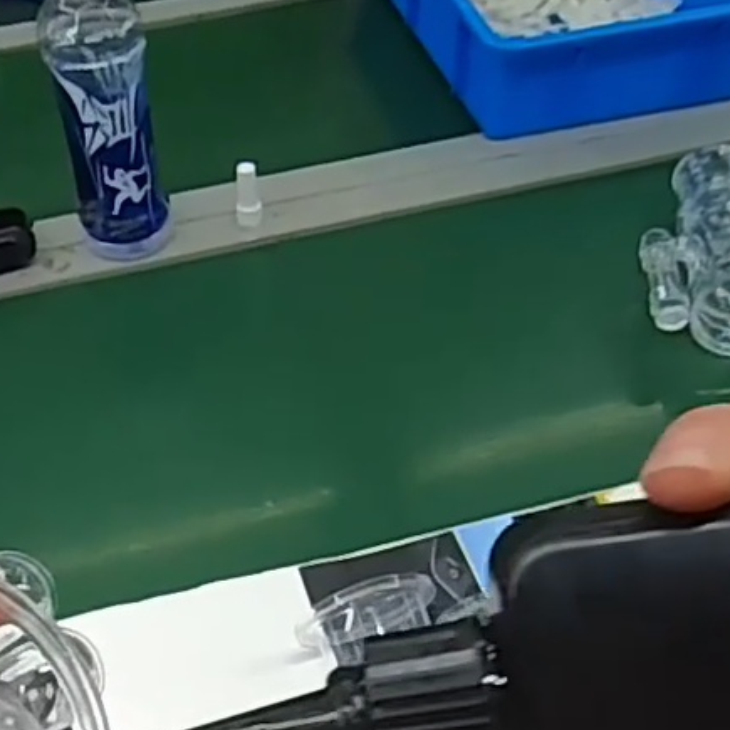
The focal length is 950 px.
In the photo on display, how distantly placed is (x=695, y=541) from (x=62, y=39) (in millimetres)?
596

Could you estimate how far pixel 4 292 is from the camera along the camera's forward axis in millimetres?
713

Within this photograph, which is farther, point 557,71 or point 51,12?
point 557,71

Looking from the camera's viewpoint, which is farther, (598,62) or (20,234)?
(598,62)

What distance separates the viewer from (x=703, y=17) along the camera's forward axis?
0.83 metres

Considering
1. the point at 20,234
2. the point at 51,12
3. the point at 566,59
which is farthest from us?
the point at 566,59

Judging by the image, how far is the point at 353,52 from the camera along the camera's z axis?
3.549 ft

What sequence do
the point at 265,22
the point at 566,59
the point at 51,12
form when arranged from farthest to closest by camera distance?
the point at 265,22 > the point at 566,59 > the point at 51,12

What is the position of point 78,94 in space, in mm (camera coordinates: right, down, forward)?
(-192, -178, 638)

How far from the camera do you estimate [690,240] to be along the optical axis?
70.1cm

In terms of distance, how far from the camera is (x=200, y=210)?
0.75m

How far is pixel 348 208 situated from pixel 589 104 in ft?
0.77

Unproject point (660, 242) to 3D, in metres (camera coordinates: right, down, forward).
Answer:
(0.202, -0.082, 0.701)

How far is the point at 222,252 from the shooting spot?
0.76 meters

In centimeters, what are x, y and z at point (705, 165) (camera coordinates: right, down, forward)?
(25.2, -14.6, 76.9)

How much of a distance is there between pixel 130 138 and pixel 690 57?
18.60 inches

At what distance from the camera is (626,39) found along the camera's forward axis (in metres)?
0.82

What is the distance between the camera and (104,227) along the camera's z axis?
0.71 meters

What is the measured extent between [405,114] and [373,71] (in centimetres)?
5.8

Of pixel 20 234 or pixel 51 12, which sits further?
pixel 20 234

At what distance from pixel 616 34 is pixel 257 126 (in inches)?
16.57

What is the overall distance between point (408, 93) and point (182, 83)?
9.74 inches

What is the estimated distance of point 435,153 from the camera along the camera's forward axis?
843 mm
